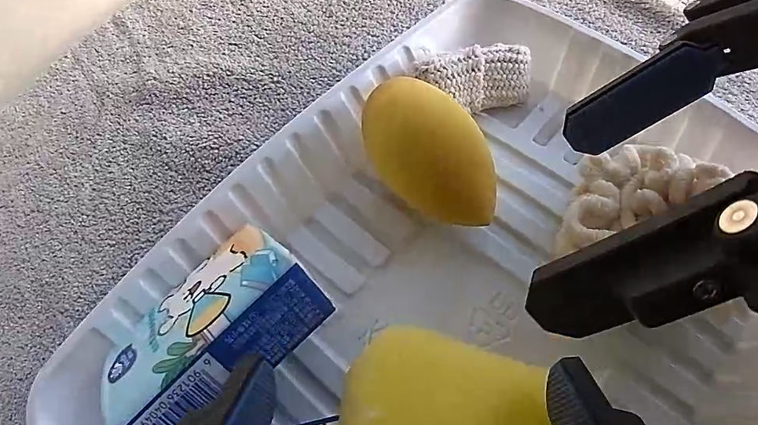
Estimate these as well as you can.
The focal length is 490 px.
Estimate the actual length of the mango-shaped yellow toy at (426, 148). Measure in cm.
5.8
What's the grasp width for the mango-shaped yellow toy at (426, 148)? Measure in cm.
3.8
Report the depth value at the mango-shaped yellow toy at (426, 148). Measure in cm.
15.7
